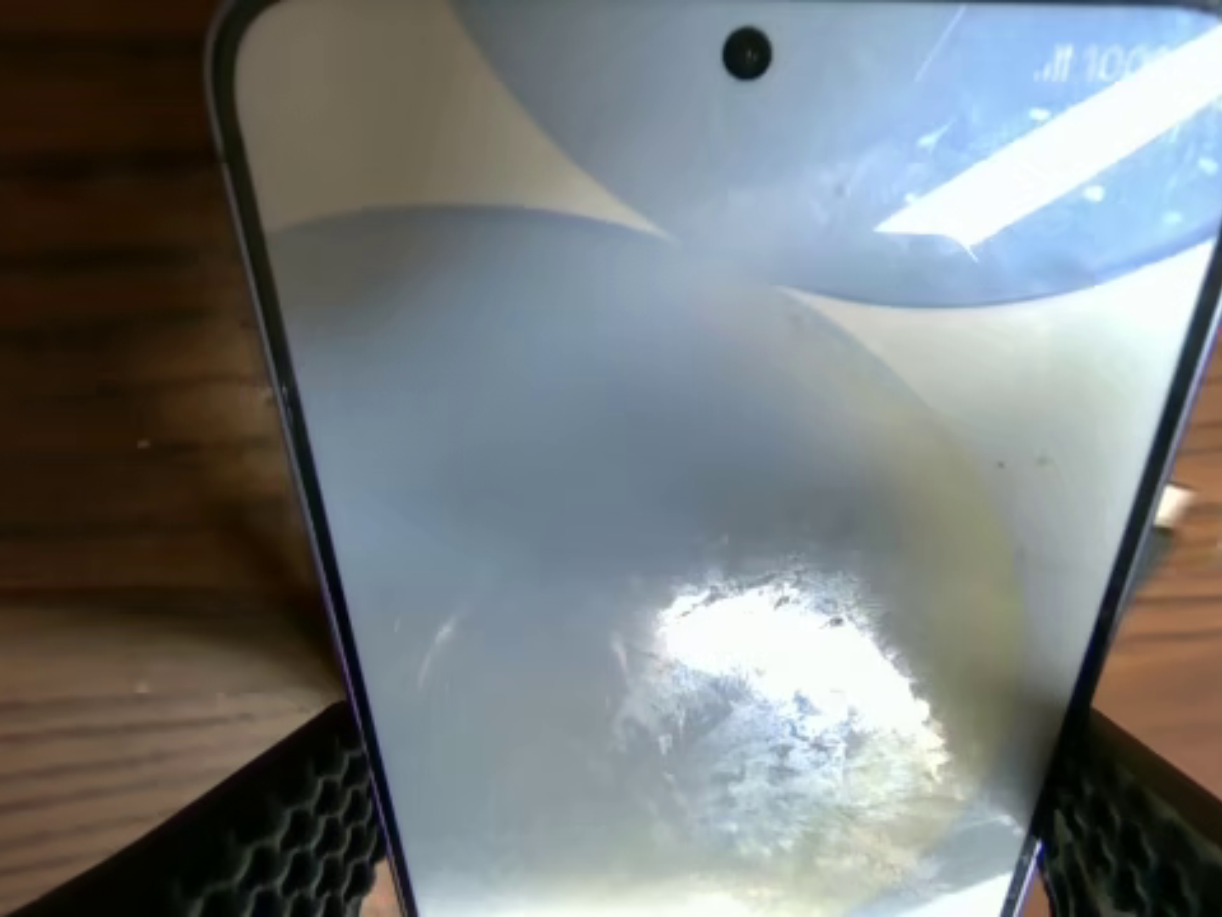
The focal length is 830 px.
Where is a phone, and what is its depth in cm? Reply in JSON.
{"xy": [742, 278], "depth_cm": 6.4}
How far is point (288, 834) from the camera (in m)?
0.082
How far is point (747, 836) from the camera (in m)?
0.089
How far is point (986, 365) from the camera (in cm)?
6.8
